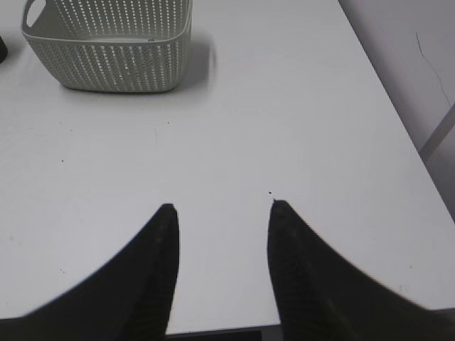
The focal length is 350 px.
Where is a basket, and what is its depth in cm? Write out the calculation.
Pixel: (107, 42)
Opposite edges: (30, 46), (188, 46)
Apparent size = 188 - 30 = 158 px
Real size ≈ 18.8 cm
Depth = focal length * real size / apparent size = 350 * 18.8 / 158 = 41.6 cm
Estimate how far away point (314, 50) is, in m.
0.55
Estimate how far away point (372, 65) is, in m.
0.57
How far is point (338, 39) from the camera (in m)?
0.56
